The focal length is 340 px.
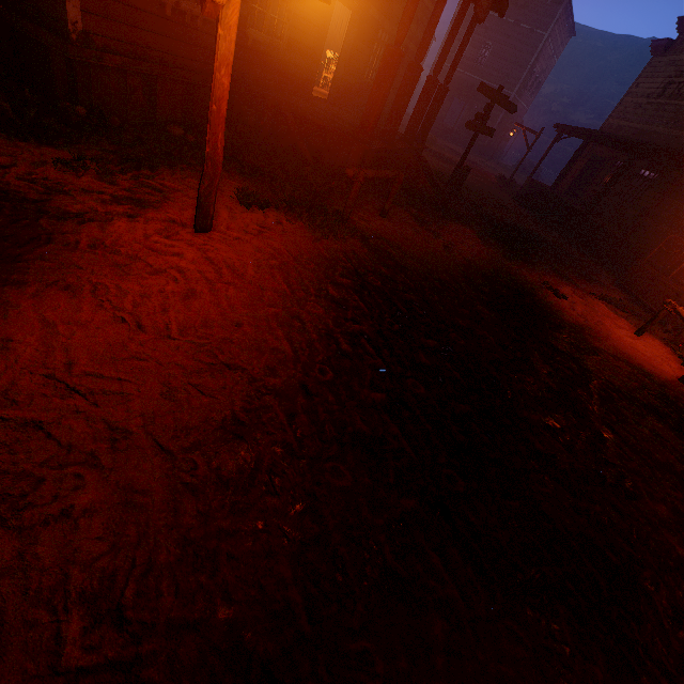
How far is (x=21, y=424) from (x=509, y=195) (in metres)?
21.6

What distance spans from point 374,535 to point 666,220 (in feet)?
57.0

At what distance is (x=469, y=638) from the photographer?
1.96 m

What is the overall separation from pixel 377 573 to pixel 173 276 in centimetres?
308

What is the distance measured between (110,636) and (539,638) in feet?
7.76

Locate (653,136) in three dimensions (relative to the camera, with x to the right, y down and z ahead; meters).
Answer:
(13.72, -9.06, 15.06)

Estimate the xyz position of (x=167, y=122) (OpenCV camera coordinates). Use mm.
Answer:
(-3217, -4044, 6297)

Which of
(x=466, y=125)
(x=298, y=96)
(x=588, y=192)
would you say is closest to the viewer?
(x=298, y=96)

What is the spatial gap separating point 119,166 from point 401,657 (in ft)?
19.8

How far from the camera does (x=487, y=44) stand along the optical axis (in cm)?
2883

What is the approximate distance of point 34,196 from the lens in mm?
3555

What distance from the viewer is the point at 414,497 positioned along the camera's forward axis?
8.26 feet

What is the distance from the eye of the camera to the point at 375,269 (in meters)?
5.24

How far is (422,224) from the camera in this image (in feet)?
26.3

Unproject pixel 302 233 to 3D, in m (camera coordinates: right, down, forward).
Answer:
(-0.60, -1.67, 5.27)

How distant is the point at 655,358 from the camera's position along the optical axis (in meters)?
6.93

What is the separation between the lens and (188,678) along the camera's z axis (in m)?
1.47

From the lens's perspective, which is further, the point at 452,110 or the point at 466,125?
the point at 452,110

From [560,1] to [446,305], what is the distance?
116ft

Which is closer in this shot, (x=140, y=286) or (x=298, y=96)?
(x=140, y=286)

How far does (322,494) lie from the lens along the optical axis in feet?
7.46

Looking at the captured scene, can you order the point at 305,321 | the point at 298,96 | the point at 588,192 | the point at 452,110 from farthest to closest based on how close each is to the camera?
the point at 452,110 → the point at 588,192 → the point at 298,96 → the point at 305,321
